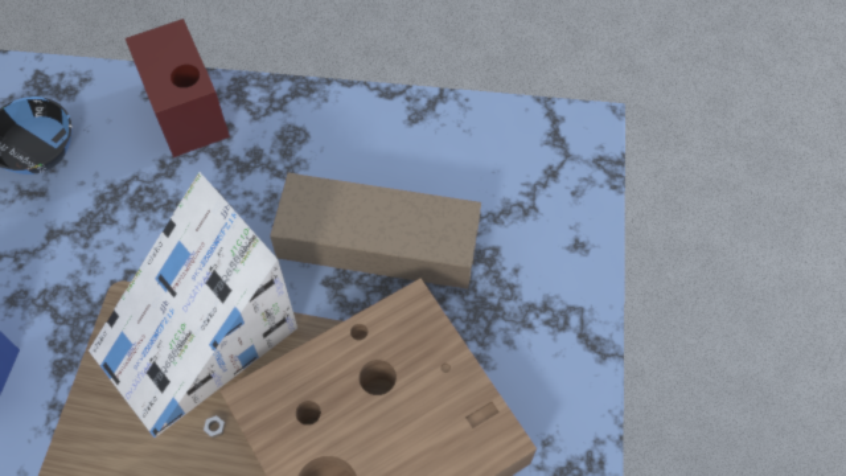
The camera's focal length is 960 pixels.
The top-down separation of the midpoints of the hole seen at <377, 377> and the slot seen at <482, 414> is 7.5 cm.
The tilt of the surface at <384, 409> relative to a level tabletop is 0°.
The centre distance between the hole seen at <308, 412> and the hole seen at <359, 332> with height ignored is 6.7 cm.
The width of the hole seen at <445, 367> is 0.7 cm.
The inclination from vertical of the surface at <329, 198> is 90°.
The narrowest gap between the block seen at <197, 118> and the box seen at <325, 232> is 8.0 cm.
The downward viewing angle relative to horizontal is 63°.
